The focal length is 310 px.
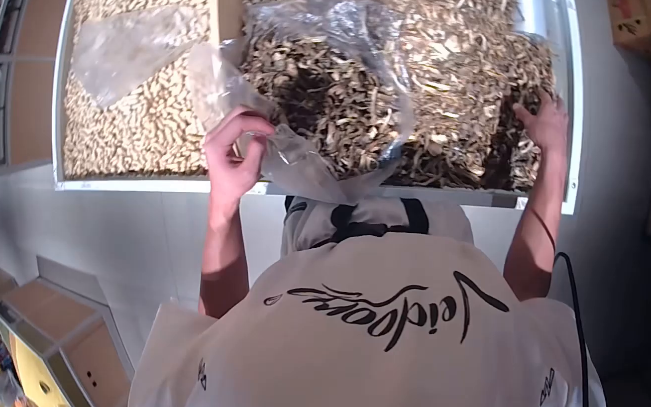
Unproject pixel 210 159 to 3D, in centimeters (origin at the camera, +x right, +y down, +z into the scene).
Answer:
(-12.9, -5.0, 32.3)

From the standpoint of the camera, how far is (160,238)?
2.002m

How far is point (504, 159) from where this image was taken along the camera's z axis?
57.0 cm

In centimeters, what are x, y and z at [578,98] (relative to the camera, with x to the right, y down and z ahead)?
(54.4, -24.1, 46.2)

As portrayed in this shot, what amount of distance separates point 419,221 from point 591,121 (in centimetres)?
169.1

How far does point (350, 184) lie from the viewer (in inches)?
20.47

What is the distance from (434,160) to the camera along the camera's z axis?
61.3 centimetres

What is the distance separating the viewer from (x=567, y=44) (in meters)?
0.454

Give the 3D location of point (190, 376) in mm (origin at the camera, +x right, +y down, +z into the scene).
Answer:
(-108, 134, 195)

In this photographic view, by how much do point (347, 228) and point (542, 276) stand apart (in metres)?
0.313

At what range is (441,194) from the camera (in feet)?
1.819

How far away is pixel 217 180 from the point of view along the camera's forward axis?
34.2cm

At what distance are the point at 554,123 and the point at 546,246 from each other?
0.200 metres

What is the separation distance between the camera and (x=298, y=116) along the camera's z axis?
0.498m

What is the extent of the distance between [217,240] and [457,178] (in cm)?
48.1

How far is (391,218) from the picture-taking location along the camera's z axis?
44.0 centimetres
